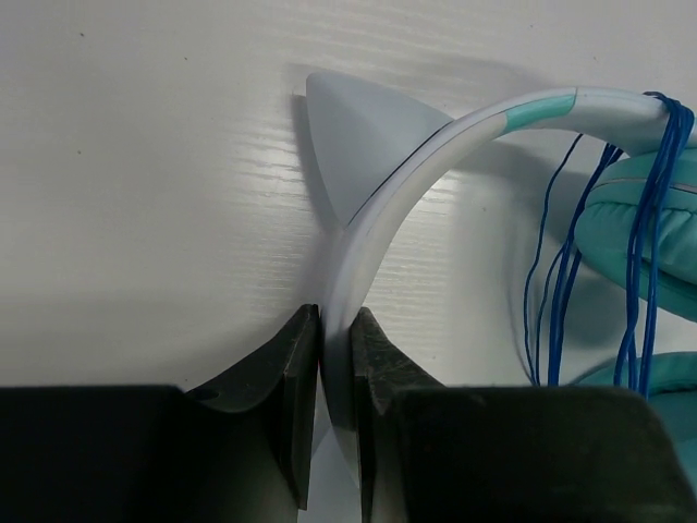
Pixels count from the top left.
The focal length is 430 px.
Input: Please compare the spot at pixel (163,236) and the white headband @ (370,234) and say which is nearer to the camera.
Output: The white headband @ (370,234) is closer to the camera.
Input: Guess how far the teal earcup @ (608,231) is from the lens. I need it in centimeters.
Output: Somewhere near 13.8 centimeters.
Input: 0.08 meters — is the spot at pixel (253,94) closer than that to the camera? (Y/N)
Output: N.
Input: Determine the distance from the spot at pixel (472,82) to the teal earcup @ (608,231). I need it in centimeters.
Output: Straight line: 8.0 centimeters.
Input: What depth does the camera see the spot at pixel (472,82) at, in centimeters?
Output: 17.3 centimeters from the camera.
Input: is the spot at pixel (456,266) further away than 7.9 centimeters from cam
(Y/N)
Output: Y.
